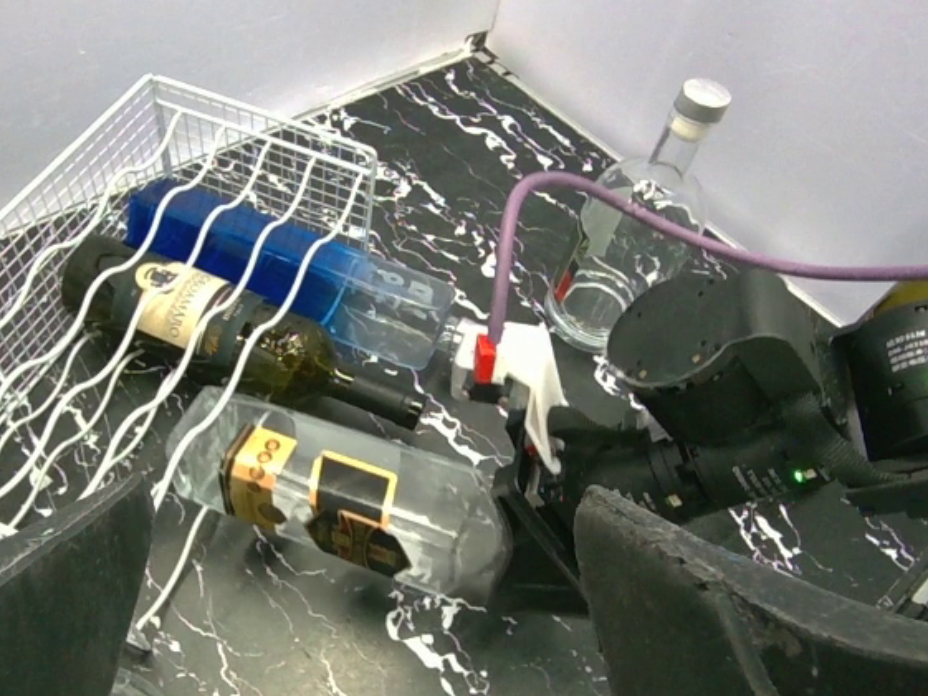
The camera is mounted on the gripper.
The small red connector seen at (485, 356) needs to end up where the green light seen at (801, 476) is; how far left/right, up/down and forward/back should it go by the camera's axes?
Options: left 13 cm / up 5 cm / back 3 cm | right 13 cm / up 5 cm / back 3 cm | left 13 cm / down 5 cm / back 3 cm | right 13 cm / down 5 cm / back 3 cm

right 13 cm / down 5 cm / back 3 cm

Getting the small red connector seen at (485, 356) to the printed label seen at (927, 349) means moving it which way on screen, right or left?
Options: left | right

right

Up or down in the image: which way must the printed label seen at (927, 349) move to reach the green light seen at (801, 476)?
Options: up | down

down

